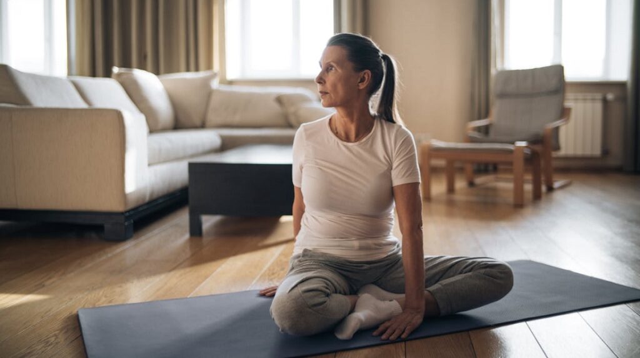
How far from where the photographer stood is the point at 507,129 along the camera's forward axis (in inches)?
199

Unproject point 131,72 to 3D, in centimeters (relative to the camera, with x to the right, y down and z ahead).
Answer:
(-138, -78, 453)

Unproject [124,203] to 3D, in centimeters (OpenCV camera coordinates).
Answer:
(-87, 11, 273)

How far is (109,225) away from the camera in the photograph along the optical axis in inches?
109

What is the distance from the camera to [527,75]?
5.10m

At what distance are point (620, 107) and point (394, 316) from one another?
5.07 meters

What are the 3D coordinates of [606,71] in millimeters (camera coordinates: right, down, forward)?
(2697, -1009, 5805)

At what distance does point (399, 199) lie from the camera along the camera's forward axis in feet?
4.99

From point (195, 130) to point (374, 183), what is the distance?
328 centimetres

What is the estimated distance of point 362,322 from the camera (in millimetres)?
1498

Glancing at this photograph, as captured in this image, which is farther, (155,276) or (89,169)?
(89,169)

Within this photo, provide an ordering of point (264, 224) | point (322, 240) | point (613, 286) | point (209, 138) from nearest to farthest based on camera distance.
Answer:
point (322, 240) → point (613, 286) → point (264, 224) → point (209, 138)

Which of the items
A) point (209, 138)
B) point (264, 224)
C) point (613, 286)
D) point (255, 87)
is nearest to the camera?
point (613, 286)

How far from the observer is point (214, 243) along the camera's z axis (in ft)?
8.89

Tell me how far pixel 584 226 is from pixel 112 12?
4743 millimetres

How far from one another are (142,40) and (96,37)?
1.38 ft

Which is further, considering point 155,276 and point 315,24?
point 315,24

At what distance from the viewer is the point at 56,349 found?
4.78ft

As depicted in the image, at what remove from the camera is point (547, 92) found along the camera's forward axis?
4965 millimetres

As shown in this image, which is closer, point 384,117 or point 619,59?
point 384,117

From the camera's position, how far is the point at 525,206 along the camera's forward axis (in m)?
3.78

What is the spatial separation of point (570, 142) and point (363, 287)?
4.79m

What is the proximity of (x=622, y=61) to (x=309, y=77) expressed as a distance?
2956mm
